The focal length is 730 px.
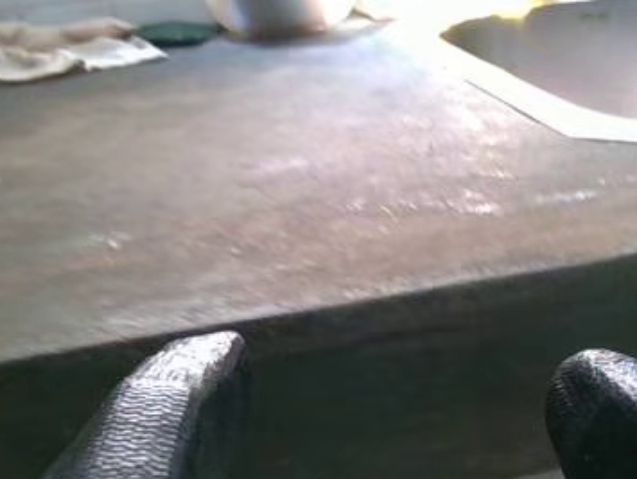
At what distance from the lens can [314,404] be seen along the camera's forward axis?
20.3 centimetres

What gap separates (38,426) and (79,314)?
3.2cm

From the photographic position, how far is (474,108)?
360 mm

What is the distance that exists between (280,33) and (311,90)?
0.714 ft

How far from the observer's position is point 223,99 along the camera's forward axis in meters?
0.44

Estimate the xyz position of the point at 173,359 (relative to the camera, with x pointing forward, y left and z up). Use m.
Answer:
(0.085, 0.017, -0.014)

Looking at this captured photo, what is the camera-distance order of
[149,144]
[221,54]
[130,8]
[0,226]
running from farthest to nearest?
[130,8] → [221,54] → [149,144] → [0,226]

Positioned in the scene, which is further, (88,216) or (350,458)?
(88,216)

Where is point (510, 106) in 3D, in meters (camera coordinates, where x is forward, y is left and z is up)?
(0.358, -0.094, 0.064)

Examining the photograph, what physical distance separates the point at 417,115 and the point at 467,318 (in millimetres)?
178

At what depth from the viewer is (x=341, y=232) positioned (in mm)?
237

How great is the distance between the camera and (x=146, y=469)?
6.5cm

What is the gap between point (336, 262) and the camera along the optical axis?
0.22 meters

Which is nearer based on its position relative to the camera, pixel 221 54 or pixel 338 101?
pixel 338 101

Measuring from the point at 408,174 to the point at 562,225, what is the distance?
0.240ft

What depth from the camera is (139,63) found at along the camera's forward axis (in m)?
0.58

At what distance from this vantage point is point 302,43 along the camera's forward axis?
0.59 m

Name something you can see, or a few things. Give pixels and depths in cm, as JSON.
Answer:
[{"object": "dark stone counter", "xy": [239, 178], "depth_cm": 29.9}]
